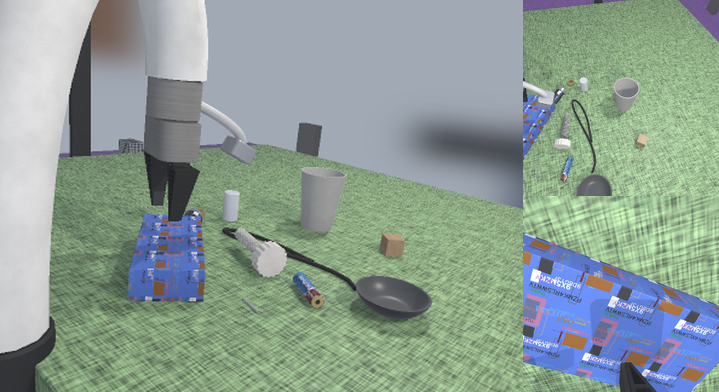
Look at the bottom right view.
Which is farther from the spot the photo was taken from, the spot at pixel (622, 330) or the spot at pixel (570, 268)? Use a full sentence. Seen from the camera, of the spot at pixel (622, 330) and the spot at pixel (570, 268) the further one is the spot at pixel (622, 330).
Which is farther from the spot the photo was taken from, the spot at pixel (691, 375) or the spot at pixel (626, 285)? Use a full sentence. Seen from the camera, of the spot at pixel (691, 375) and the spot at pixel (626, 285) the further one is the spot at pixel (691, 375).
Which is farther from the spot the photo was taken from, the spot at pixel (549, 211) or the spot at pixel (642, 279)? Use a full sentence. Seen from the camera, of the spot at pixel (549, 211) and the spot at pixel (642, 279) the further one is the spot at pixel (642, 279).
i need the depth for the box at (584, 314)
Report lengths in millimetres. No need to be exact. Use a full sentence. The box at (584, 314) sits 126 mm from the camera.
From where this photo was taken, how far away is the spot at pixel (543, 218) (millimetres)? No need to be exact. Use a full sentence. The estimated depth of the spot at pixel (543, 218) from the camera is 134 mm.
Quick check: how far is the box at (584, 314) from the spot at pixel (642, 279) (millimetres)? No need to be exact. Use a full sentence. The direct distance between the box at (584, 314) and the spot at pixel (642, 279) works out to 60 mm.
